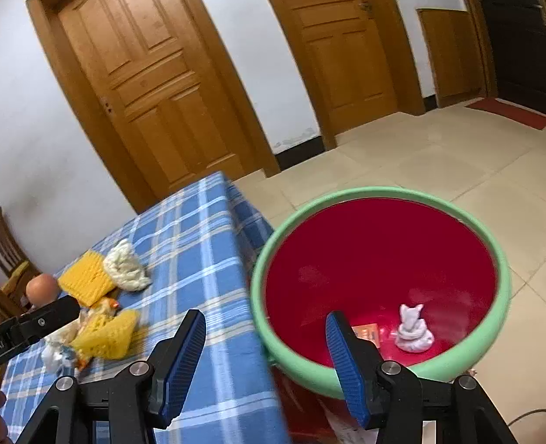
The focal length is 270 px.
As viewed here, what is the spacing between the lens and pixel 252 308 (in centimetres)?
22.1

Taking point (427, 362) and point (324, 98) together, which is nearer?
point (427, 362)

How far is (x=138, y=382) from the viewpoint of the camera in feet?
0.203

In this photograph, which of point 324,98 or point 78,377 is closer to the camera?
point 78,377

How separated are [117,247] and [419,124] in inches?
79.88

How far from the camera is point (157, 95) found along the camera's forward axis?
5.002ft

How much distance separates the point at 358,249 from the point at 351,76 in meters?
1.906

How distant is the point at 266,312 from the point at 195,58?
1759 mm

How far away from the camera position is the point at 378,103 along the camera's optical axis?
1937 millimetres

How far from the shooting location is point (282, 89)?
1.525 m

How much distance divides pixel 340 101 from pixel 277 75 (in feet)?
2.018

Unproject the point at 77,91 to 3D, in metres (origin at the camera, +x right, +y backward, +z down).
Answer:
(-1.182, -1.190, -0.834)

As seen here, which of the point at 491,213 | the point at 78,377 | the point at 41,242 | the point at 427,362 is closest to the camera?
the point at 427,362

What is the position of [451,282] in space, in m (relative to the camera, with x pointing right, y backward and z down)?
(0.219, -0.272, 0.068)

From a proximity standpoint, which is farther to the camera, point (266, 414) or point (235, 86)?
point (235, 86)

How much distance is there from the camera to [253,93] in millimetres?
1491

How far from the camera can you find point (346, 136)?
1.879 m

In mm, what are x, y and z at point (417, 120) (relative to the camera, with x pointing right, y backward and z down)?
(1101, -1751, -794)

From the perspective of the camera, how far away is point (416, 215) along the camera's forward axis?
0.290 metres

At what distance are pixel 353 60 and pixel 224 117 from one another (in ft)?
3.488

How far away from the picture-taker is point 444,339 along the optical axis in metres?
0.307

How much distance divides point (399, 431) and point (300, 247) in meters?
0.266

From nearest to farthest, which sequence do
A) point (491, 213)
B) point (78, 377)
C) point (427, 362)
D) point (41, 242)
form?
point (427, 362) < point (78, 377) < point (491, 213) < point (41, 242)
